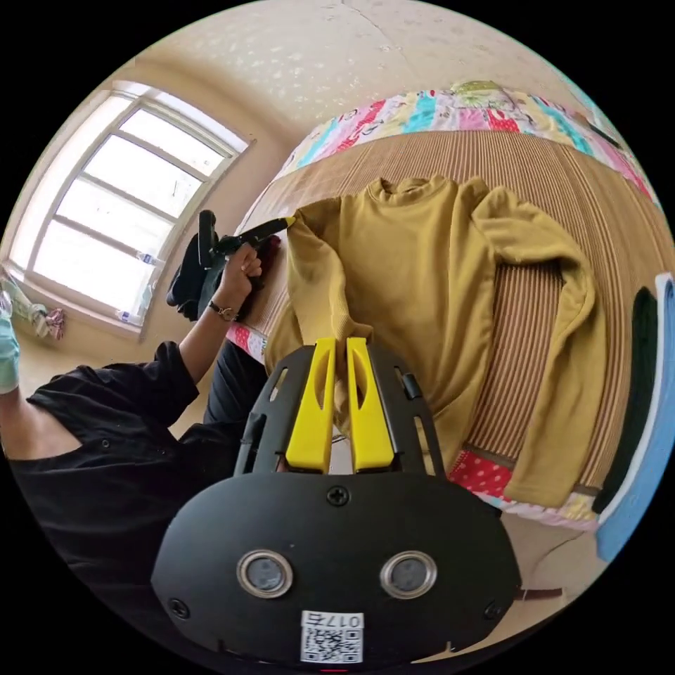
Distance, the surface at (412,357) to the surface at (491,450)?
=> The Euclidean distance from the surface at (412,357) to the surface at (491,450) measures 174mm.
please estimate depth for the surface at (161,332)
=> The distance between the lens and the surface at (161,332) is 1246mm.
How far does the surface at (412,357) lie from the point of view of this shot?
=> As far as I can tell, the surface at (412,357) is 280mm from the camera.
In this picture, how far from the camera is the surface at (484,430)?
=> The distance from the camera to the surface at (484,430) comes out to 202mm.
